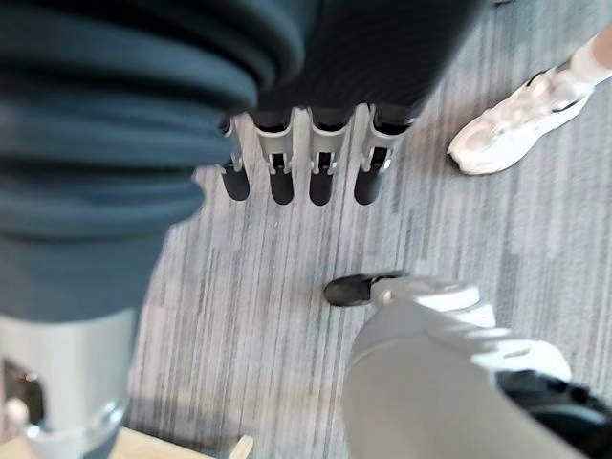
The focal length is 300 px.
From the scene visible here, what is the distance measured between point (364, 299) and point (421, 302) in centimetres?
29.4

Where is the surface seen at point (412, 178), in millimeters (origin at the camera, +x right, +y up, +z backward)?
(247, 133, -615)

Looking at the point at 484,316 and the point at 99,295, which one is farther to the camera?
the point at 484,316

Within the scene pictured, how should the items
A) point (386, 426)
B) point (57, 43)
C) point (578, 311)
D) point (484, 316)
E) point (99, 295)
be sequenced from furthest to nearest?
point (578, 311)
point (484, 316)
point (386, 426)
point (99, 295)
point (57, 43)

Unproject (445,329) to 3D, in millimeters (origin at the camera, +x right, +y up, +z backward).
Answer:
(93, -52, -182)

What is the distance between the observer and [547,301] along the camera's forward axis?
0.582 m

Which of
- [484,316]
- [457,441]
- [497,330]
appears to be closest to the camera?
[457,441]

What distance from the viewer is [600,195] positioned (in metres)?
0.572

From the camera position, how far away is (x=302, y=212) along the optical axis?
0.646 metres

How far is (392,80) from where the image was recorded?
80mm

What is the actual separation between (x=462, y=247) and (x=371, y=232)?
0.178 m

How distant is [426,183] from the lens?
61.2cm

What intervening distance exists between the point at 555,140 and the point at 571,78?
12.7 centimetres

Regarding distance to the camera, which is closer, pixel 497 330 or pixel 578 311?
pixel 497 330

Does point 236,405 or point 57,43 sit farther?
point 236,405

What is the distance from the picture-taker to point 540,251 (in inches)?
23.05

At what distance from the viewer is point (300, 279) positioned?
2.114 ft

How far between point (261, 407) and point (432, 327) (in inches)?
22.38

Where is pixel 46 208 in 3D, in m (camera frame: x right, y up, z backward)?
(-0.041, 0.006, -0.050)

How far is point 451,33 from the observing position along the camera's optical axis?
6.7 centimetres

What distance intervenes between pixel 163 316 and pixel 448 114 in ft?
2.473

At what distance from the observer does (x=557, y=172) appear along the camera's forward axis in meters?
0.583

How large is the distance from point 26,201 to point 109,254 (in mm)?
16
